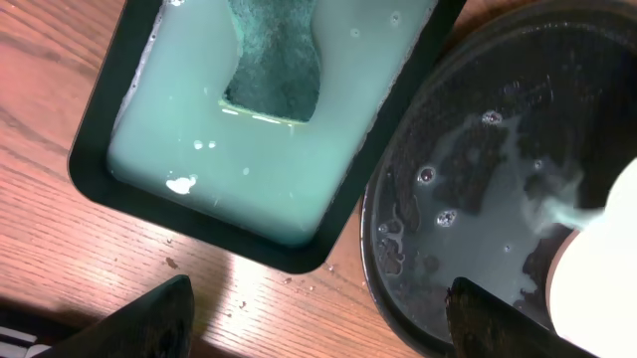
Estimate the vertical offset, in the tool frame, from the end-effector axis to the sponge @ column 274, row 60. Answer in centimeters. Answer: 4.8 up
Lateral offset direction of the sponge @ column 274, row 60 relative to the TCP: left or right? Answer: left
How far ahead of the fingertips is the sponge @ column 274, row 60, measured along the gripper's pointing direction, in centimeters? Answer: 17.2
